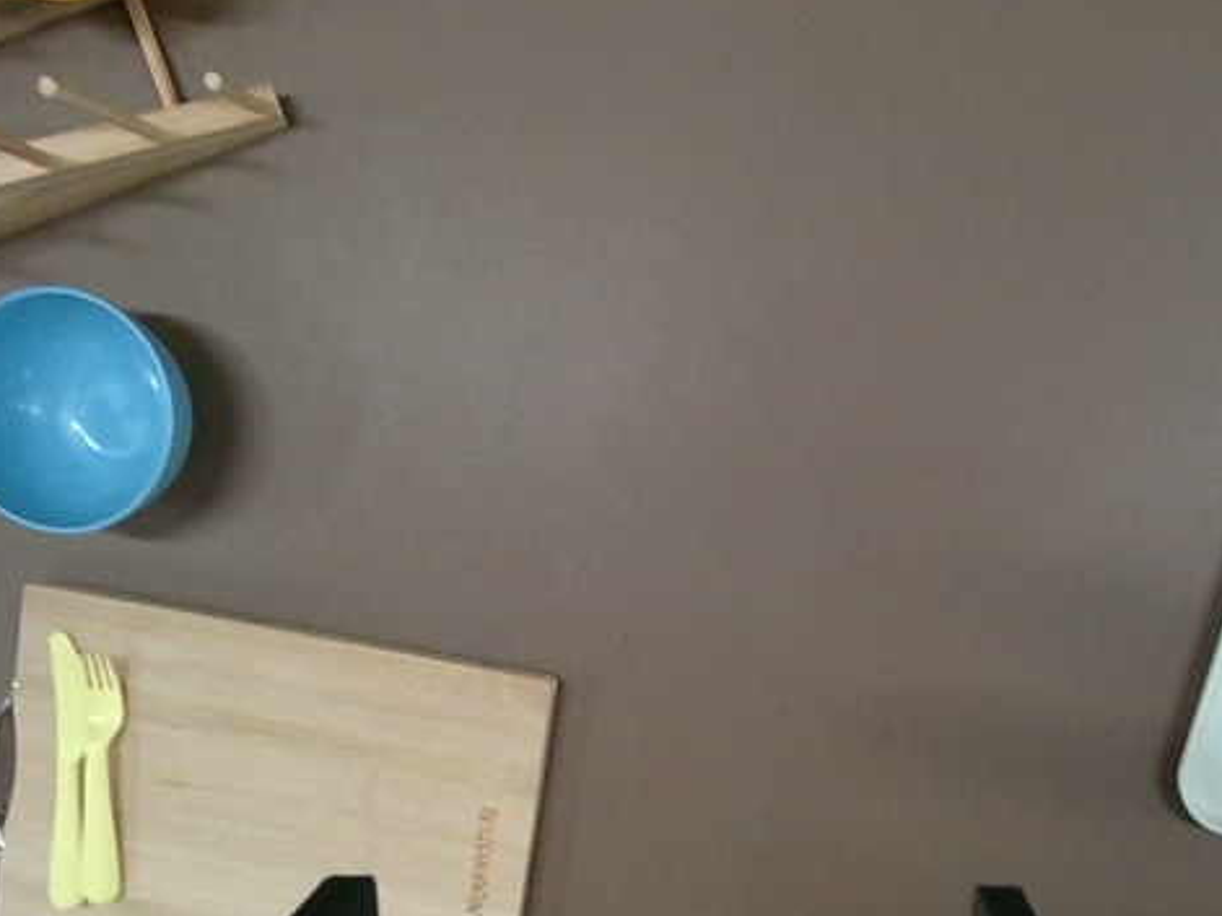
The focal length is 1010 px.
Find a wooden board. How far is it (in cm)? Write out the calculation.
Pixel: (284, 759)
Edge pixels: (18, 773), (528, 865)
Apparent size = sqrt((528 - 18)^2 + (865 - 773)^2) = 518 px
Real size: about 32.4 cm
Distance from the camera = focal length * real size / apparent size = 1010 * 32.4 / 518 = 63.2 cm
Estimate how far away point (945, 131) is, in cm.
56.0
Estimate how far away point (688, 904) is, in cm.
61.3
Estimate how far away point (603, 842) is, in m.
0.613
